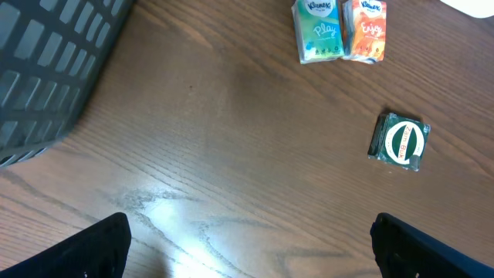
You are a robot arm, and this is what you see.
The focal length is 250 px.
Query: What vertical correction in the tool frame aligns the tool tip with the packet @ <316, 14>?
Result: 7.6 cm up.
Query: How far forward must the end effector still travel before its fingertips draw level with the packet @ <316, 14>?
Result: 26.4 cm.
Query: Tell me the sideways distance I'd have to cover to line up with the packet @ <316, 14>.
Result: 8.1 cm to the right.
